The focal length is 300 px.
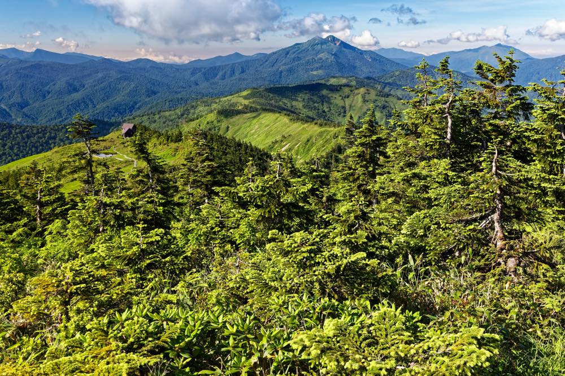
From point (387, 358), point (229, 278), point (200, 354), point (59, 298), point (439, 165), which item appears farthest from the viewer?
point (439, 165)

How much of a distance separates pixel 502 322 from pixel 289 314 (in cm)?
335

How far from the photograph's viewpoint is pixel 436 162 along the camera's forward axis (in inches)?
637

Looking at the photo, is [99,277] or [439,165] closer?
[99,277]

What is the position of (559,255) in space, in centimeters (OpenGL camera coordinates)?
(640, -156, -692)

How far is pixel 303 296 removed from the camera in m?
4.49

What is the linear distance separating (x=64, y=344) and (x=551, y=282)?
8.37m

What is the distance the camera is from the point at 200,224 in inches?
463

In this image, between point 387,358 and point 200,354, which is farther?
point 200,354

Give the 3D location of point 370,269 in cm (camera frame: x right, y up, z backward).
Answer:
(151, -140, -516)

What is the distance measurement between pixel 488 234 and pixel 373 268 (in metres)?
4.98

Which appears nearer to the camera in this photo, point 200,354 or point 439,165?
point 200,354

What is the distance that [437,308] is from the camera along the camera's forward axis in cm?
504

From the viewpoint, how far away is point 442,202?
35.4 feet

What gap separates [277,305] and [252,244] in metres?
6.59

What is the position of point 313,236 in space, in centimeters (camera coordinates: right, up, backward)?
(60, -94, -582)

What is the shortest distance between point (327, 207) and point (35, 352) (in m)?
11.6

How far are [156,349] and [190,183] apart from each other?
3101 cm

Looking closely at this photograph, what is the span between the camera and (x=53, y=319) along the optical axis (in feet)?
15.3

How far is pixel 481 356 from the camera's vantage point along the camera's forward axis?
267 centimetres

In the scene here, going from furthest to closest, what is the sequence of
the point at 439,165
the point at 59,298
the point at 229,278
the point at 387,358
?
the point at 439,165
the point at 229,278
the point at 59,298
the point at 387,358

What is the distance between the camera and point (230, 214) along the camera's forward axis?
13.4m

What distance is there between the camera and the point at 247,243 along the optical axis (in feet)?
35.7
